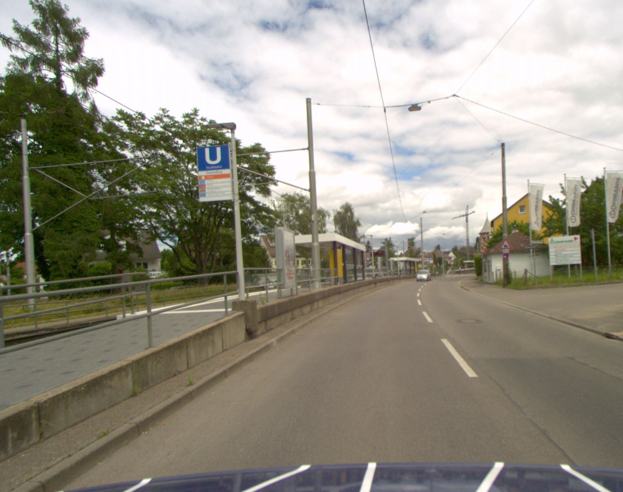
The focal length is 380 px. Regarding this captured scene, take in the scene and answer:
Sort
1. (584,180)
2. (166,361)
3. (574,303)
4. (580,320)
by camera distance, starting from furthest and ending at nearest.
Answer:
(584,180) → (574,303) → (580,320) → (166,361)

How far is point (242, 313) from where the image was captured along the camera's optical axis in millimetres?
8115

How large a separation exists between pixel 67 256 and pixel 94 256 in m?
1.39

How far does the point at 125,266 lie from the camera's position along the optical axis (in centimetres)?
3116

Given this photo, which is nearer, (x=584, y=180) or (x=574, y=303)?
(x=574, y=303)

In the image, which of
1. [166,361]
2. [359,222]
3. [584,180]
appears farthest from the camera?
[359,222]

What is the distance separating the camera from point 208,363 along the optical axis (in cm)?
656

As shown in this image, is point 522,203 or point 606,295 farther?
point 522,203

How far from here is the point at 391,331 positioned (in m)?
10.0

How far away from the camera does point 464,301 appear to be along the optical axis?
57.8 feet

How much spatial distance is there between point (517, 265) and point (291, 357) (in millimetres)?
27655

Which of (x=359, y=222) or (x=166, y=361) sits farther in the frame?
(x=359, y=222)

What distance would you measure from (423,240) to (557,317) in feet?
202

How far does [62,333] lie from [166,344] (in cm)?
1049

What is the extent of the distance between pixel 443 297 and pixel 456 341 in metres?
13.3

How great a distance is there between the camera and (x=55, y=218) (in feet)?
79.9

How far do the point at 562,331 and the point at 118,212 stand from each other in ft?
91.5

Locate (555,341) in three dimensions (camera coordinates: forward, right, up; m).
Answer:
(7.59, 5.55, -2.13)

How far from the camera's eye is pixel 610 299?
13298 millimetres

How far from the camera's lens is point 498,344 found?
296 inches

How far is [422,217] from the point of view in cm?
7069

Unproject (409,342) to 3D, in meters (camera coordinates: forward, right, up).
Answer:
(8.22, 2.28, -2.21)

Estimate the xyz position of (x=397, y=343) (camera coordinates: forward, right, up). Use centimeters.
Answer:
(819, 201, -222)
